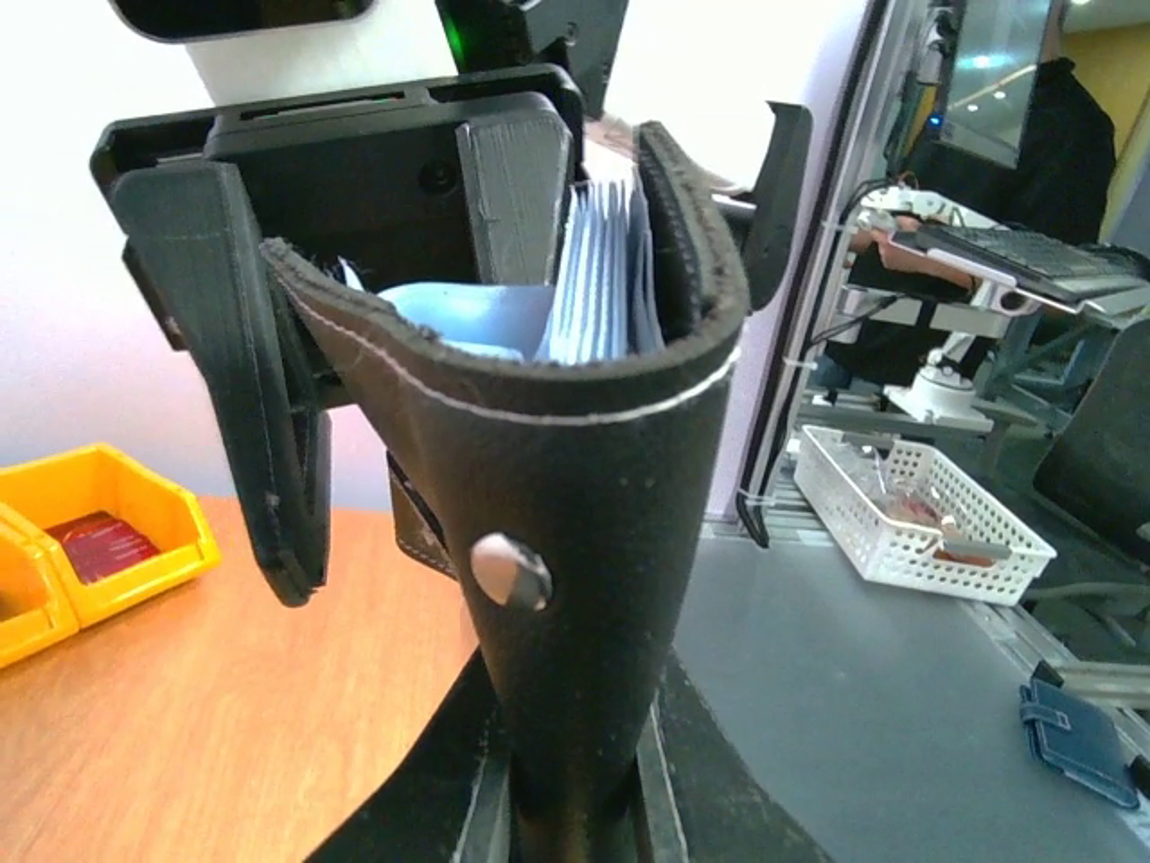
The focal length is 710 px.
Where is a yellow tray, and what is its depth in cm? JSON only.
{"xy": [45, 493], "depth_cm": 63.3}
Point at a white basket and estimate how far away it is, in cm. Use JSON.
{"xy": [892, 552], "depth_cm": 77.7}
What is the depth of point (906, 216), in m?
0.681
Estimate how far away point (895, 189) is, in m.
0.694
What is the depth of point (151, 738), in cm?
48.2
